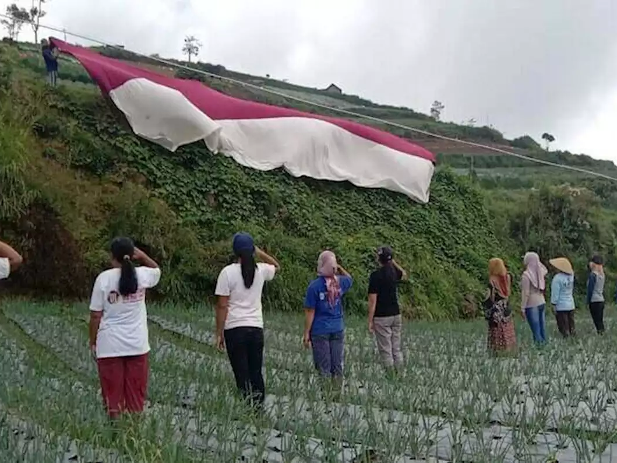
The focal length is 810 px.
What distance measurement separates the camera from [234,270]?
5872 millimetres

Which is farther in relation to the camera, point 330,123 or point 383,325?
point 330,123

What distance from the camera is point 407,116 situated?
47.8 m

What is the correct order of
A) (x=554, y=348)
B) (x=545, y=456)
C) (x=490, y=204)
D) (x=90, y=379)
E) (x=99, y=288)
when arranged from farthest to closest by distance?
1. (x=490, y=204)
2. (x=554, y=348)
3. (x=90, y=379)
4. (x=99, y=288)
5. (x=545, y=456)

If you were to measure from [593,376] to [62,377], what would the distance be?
4.38 meters

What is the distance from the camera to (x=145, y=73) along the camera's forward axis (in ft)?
51.9

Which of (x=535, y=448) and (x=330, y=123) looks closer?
(x=535, y=448)

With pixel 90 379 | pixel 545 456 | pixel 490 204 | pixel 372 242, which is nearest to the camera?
pixel 545 456

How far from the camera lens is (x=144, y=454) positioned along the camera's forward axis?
3.71m

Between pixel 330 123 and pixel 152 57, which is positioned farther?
pixel 330 123

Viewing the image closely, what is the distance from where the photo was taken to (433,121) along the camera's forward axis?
46.7m

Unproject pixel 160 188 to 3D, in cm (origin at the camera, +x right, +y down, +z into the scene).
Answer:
(-270, -78, 1483)

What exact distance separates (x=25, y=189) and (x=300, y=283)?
5.12 m

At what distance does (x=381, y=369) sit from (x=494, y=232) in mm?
15140

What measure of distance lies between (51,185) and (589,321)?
10.1 metres

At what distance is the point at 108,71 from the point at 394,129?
1004 inches

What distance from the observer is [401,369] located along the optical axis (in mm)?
7221

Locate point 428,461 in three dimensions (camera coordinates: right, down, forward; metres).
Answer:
(0.60, 1.16, 4.09)

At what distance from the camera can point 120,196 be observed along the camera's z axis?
45.7 ft

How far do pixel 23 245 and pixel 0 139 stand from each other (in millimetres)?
1671

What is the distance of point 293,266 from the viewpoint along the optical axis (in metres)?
15.1

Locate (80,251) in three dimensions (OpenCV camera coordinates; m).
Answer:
(-3.66, 0.31, 13.04)

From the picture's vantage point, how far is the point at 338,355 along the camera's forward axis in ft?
22.3
